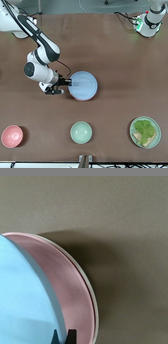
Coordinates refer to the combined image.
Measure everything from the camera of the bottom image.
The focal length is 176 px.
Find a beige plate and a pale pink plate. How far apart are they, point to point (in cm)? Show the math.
Beige plate: at (96, 313), depth: about 20.0 cm
Pale pink plate: at (71, 297), depth: about 19.7 cm
Offset across the image: about 3.3 cm
Depth offset = 20.0 - 19.7 = 0.3 cm
Distance = sqrt(offset across the image^2 + depth offset^2) = sqrt(3.3^2 + 0.3^2) = 3.3 cm
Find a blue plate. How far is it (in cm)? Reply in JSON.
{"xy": [3, 302], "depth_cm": 21.1}
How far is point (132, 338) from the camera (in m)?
0.211
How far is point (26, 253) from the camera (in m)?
0.140
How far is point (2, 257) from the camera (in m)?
0.188
